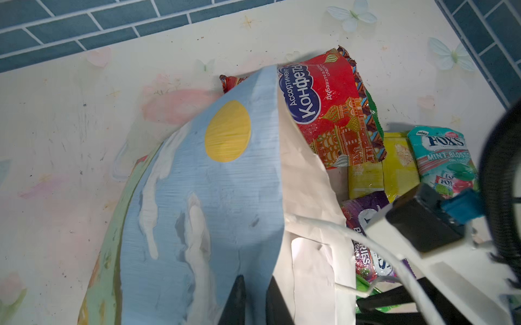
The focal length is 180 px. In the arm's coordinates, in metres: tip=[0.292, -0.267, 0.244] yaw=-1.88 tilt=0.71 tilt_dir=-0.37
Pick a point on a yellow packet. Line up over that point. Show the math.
Yellow packet: pixel (399, 164)
Spot straight below the gripper: (254, 277)
Offset right in the picture ≈ 0.268 m
Offset up in the picture ≈ 0.120 m
Picture right, in the arm's axes = (cos(yaw), sin(yaw)) = (cos(-1.88), sin(-1.88)) = (-0.304, -0.953)
Picture up, in the arm's axes = (-sin(yaw), cos(yaw)) = (0.953, -0.304)
Move = offset right × picture right + offset up × picture up = 0.268 × (-0.304, -0.953) + 0.120 × (0.953, -0.304) = (0.033, -0.292) m
Goal = tip + move = (0.292, -0.267) + (0.033, -0.292) = (0.325, -0.559) m
Length of the move = √(0.033² + (-0.292)²) = 0.294 m
Lined up already (within 0.02 m)? 0.294 ≥ 0.02, so no
